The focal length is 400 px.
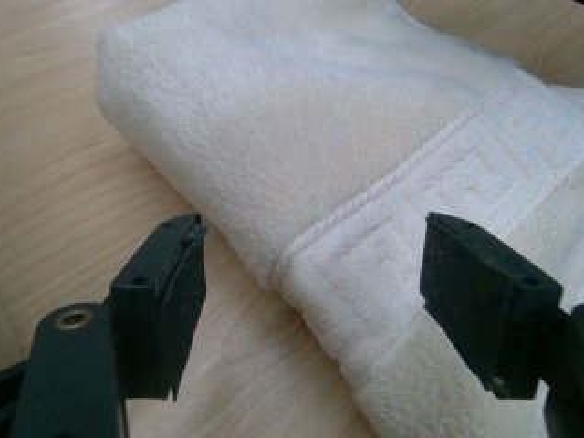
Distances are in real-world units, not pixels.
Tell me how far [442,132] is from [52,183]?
0.176m

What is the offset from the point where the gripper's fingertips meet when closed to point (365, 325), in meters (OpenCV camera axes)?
(0.019, 0.027, 0.013)

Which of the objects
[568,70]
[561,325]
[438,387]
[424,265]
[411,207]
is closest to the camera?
[561,325]

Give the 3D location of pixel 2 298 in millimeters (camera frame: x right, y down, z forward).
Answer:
(-114, 31, 149)

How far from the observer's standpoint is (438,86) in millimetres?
167

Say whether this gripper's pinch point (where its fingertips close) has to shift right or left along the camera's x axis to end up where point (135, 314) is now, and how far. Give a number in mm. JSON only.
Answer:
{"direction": "left", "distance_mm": 31}

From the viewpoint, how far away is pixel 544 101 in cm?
17.6

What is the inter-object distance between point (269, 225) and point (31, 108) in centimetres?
17.0

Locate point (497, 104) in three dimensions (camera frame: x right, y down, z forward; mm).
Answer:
(86, -48, 170)

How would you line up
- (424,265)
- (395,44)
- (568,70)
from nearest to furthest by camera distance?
(424,265), (395,44), (568,70)

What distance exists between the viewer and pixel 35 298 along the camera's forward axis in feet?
0.494

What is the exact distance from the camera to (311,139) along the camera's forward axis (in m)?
0.141

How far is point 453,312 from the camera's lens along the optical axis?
0.288ft

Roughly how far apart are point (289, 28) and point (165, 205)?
103mm

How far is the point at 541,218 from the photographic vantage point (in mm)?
156

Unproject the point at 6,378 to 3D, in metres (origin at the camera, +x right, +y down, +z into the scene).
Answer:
(-0.044, 0.025, 0.058)

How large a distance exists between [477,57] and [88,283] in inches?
7.89

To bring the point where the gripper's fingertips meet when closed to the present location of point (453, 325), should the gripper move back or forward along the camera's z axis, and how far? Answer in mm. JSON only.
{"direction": "back", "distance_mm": 25}

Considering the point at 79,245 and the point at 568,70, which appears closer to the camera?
the point at 79,245

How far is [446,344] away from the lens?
0.115 metres

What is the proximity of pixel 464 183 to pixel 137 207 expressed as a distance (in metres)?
0.139

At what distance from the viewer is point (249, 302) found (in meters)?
0.159

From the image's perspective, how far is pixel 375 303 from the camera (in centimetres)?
12.8

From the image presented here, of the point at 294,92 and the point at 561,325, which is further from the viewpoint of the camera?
the point at 294,92

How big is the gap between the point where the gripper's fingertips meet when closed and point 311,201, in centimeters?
2.4

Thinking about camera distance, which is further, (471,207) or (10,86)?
(10,86)

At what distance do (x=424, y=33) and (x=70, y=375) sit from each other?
214mm
